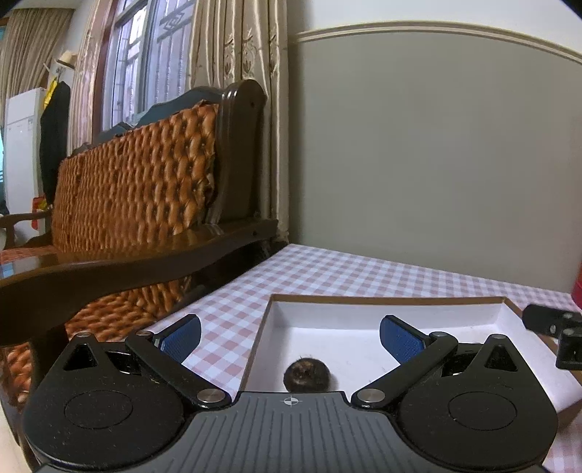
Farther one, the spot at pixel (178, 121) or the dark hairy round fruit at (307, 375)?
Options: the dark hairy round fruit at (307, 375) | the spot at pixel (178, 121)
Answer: the spot at pixel (178, 121)
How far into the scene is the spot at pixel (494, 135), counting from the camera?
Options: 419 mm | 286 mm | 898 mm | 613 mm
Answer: 419 mm
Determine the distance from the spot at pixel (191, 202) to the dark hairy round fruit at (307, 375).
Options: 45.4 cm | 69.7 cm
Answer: 45.4 cm
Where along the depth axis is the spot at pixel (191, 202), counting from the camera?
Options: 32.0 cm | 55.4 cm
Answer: 55.4 cm
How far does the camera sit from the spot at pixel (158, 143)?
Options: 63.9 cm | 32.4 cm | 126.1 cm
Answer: 63.9 cm
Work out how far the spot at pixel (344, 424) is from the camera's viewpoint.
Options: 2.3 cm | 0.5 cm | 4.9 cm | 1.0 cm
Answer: 4.9 cm
